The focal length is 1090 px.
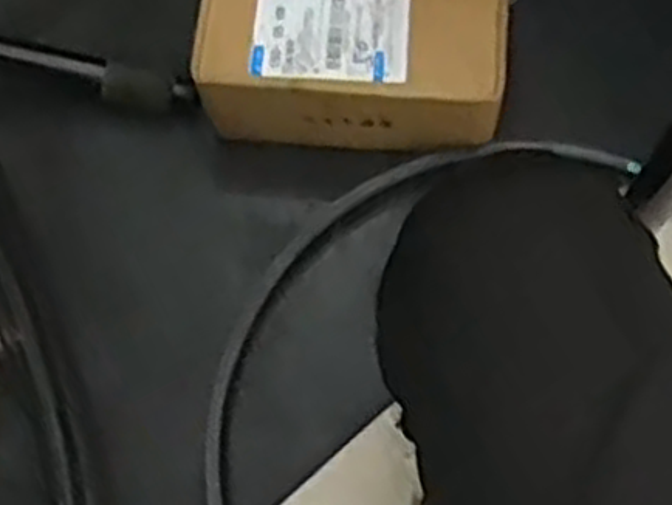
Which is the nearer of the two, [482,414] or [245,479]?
[482,414]

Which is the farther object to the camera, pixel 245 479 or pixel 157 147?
pixel 157 147

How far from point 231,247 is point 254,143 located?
104 mm

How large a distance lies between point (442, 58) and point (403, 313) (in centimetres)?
47.1

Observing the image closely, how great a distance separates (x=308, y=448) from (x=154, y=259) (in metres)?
0.240

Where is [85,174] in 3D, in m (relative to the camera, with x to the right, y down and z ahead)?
(-0.238, -0.075, 1.035)

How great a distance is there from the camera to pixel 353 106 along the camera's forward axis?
1.015 metres

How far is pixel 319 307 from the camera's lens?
39.56 inches

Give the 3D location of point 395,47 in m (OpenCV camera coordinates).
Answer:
(0.053, -0.185, 0.973)

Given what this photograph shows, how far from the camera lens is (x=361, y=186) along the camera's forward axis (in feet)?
3.437

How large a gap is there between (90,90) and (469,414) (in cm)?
66.5

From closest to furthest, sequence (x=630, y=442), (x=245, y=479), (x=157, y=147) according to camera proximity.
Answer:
1. (x=630, y=442)
2. (x=245, y=479)
3. (x=157, y=147)

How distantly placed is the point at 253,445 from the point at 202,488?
6.0 cm

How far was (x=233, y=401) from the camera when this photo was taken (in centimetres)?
99.4

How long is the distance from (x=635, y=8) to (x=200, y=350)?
624 mm

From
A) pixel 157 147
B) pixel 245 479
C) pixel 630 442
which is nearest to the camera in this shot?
pixel 630 442

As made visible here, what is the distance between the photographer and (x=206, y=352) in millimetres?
1034

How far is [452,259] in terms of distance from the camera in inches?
20.51

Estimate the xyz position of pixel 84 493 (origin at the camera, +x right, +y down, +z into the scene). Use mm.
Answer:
(-217, 208, 944)

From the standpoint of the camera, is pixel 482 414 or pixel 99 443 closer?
pixel 482 414

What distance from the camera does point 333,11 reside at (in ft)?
3.283

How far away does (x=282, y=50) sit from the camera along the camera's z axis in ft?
3.231

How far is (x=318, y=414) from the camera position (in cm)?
96.3
